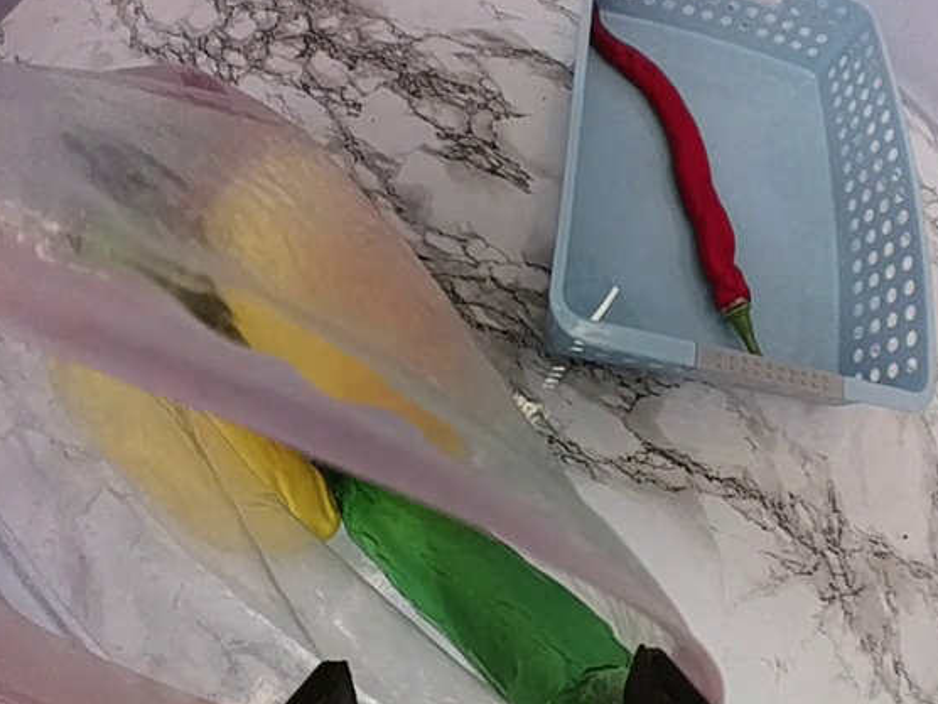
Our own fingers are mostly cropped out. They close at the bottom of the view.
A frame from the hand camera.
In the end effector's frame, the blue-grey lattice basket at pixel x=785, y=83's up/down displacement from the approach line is 14 cm up.
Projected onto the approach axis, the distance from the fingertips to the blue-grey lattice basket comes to 36 cm.
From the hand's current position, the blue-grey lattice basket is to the right.
